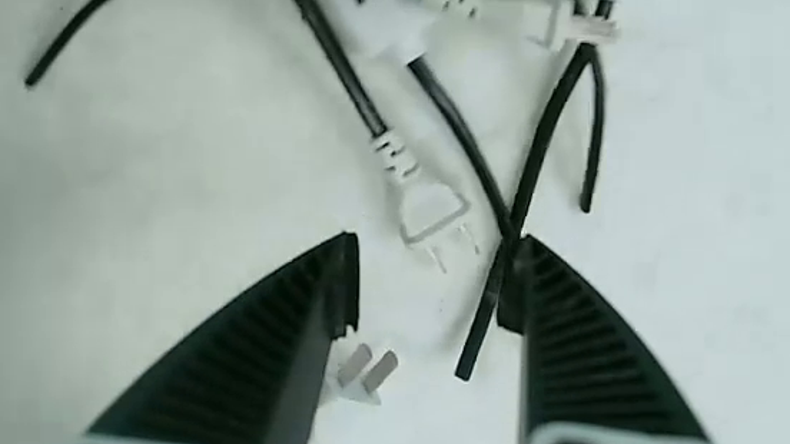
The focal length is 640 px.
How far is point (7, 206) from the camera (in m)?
0.194
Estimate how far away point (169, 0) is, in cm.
18.9
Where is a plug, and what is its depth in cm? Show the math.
Position in the image: (432, 212)
Edge pixels: (396, 207), (455, 189)
Size in pixels = sqrt((455 - 396)**2 + (207 - 189)**2) = 62 px
Physical size ~ 2.0 cm
Depth = focal length * physical size / size in pixels = 640 * 2.0 / 62 = 20.6 cm
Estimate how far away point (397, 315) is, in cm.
21.9
